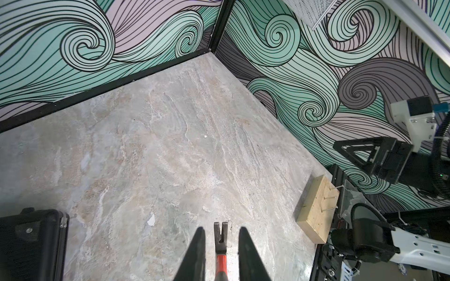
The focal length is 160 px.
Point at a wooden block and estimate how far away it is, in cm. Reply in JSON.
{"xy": [314, 219], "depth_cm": 46.3}
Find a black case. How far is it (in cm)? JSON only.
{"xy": [43, 258], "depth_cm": 21.7}
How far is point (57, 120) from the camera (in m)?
0.341
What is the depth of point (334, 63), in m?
0.517
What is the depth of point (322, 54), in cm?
51.9
